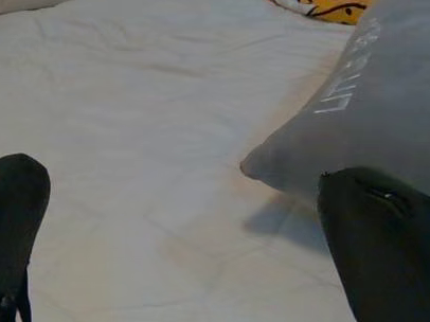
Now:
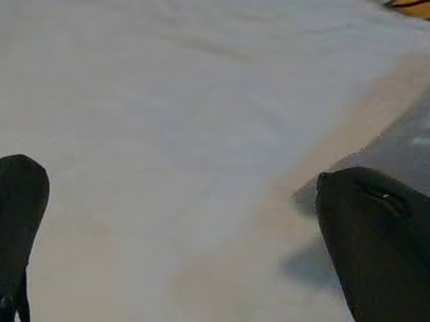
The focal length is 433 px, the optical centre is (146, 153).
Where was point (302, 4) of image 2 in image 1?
[237, 22]
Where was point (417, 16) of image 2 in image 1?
[332, 21]
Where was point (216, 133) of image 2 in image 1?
[177, 137]
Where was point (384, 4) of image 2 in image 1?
[305, 14]
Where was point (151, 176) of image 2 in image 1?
[128, 178]
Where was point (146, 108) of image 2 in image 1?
[115, 125]
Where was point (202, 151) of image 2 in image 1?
[167, 153]
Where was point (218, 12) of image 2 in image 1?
[166, 37]
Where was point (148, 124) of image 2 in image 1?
[119, 137]
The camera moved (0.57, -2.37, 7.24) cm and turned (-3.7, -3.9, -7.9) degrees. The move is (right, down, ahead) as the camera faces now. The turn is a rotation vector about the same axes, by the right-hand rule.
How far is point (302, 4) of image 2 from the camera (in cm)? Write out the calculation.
Same point in image 1: (237, 22)
Lens distortion: small
Corrected for the turn = (237, 22) rotated by (3.7, 3.9, 7.9) degrees = (290, 5)
Disparity in x = 290 - 302 = -12 px
Pixels from centre = 290 - 146 = 144 px
Depth = (focal length * move right - pixels from centre * move ahead) / disparity = (433 * 0.57 - 144 * 7.24) / (-12) = (246.81 - 1042.56) / (-12) = -795.75 / (-12) = 66.3 cm
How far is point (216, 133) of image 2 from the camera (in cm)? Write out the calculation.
Same point in image 1: (177, 137)
Lens distortion: small
Corrected for the turn = (177, 137) rotated by (3.7, 3.9, 7.9) degrees = (211, 115)
Disparity in y = 115 - 133 = -18 px
Pixels from centre = 115 - 153 = -38 px
Depth = (focal length * move down - pixels from centre * move ahead) / disparity = (433 * (-2.37) - (-38) * 7.24) / (-18) = (-1026.21 - (-275.12)) / (-18) = -751.09 / (-18) = 41.7 cm
